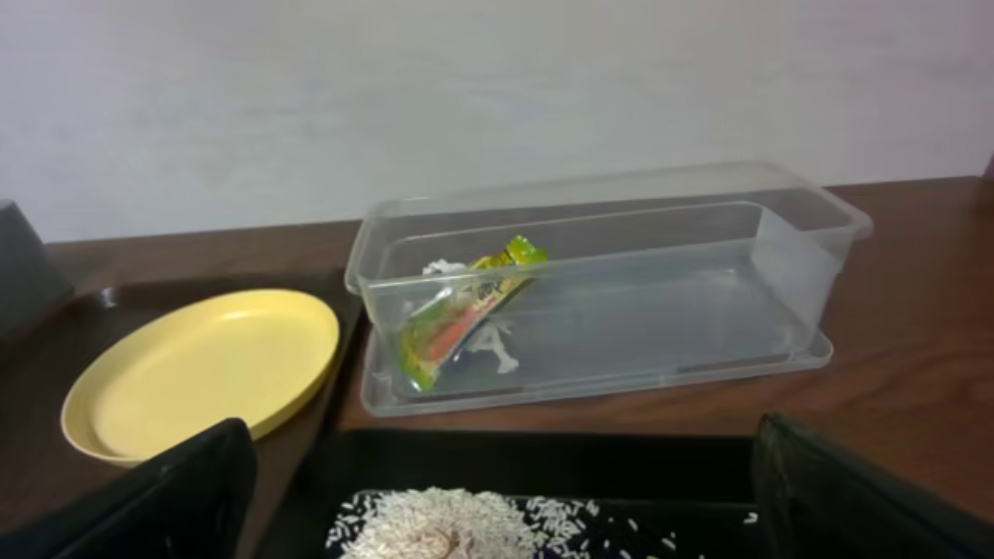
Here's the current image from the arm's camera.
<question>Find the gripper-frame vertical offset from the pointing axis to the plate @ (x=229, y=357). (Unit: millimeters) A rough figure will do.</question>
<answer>152 millimeters down.</answer>
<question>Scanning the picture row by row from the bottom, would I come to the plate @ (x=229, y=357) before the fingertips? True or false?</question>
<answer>False.</answer>
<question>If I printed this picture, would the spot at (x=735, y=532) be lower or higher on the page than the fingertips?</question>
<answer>Lower.</answer>
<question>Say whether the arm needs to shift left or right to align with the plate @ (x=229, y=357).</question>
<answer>Left.</answer>
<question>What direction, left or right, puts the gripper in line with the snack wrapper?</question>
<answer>Left.</answer>
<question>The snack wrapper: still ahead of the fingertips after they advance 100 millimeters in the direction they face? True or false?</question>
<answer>True.</answer>
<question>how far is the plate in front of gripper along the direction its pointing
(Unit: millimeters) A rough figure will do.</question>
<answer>About 263 millimeters.</answer>
